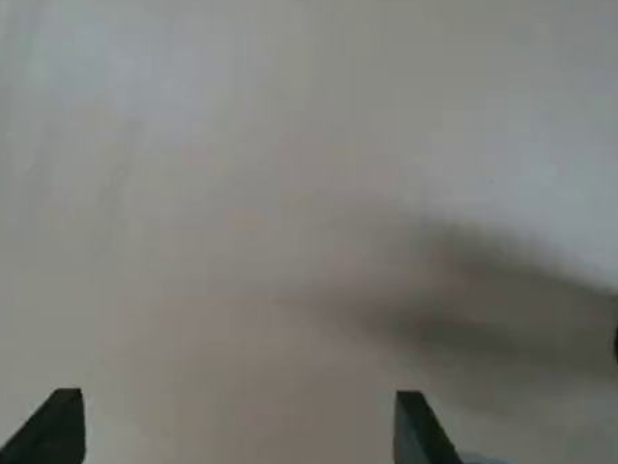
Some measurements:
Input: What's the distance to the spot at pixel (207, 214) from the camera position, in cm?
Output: 56
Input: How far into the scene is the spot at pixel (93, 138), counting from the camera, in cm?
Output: 54
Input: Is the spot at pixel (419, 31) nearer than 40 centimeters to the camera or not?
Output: no
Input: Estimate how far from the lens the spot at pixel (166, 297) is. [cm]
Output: 57
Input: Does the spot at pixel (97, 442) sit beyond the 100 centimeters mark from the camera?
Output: no
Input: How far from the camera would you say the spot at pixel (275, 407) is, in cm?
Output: 59
